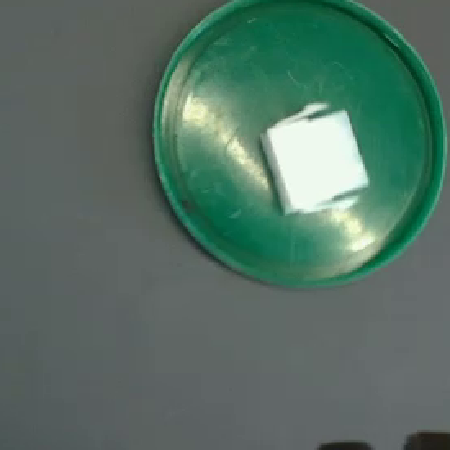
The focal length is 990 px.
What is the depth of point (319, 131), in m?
0.295
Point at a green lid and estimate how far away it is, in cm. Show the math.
Position in the image: (282, 49)
Edge pixels: (154, 137), (444, 137)
Apparent span = 444 - 154 = 290 px
True span ≈ 8.8 cm
Depth = focal length × true span / apparent span = 990 × 8.8 / 290 = 30.0 cm
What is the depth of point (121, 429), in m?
0.278
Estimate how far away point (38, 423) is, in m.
0.273
